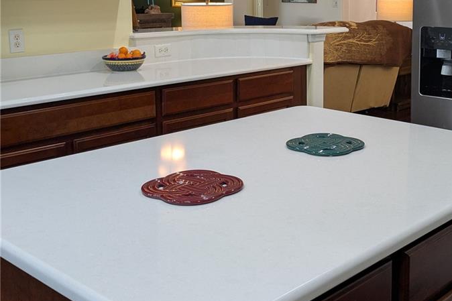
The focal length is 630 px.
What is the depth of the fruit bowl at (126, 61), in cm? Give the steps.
Edge pixels: (102, 60), (145, 60)
True span ≈ 23.5 cm
Apparent span = 145 - 102 = 43 px
Distance from the camera = focal length × true span / apparent span = 630 × 23.5 / 43 = 344.3 cm
